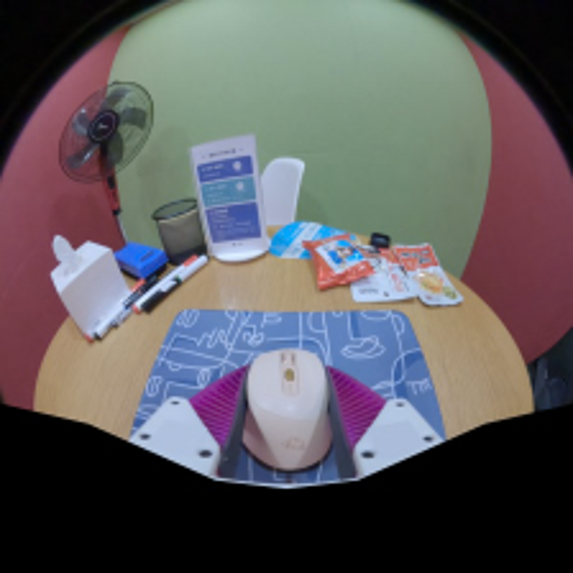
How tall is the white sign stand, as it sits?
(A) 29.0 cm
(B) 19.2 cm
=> B
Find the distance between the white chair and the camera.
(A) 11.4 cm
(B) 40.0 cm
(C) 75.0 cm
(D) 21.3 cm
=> C
